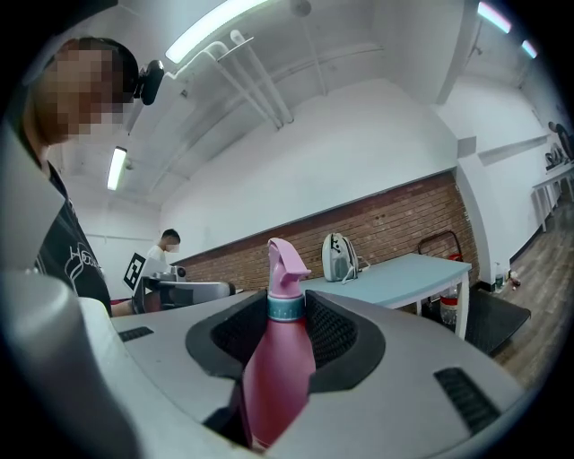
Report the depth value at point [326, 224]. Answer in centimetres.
147.1 centimetres

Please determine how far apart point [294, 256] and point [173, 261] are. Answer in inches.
139.1 inches

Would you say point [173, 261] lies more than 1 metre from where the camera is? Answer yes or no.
yes

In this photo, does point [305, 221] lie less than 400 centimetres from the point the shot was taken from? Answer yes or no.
yes

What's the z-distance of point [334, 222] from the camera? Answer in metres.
1.441 metres

